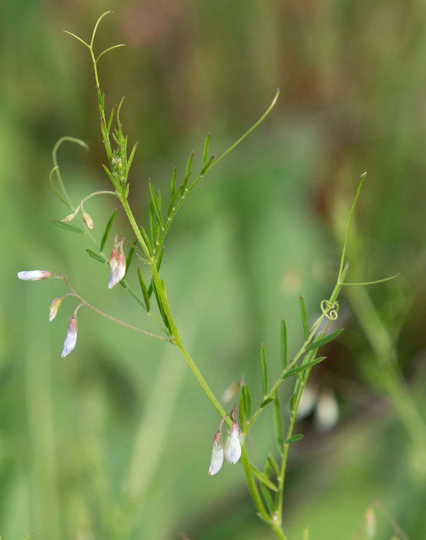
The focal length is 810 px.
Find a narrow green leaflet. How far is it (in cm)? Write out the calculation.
Position in the image: (278, 422)
Opposite edges: (276, 388), (281, 454)
Size in the image = √((281 − 276)² + (454 − 388)²) = 66 px
Actual size ≈ 1.0 cm
Depth = focal length × actual size ÷ size in the image = 810 × 1.0 ÷ 66 = 12.3 cm
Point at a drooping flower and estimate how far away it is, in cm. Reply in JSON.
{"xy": [235, 441], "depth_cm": 11.0}
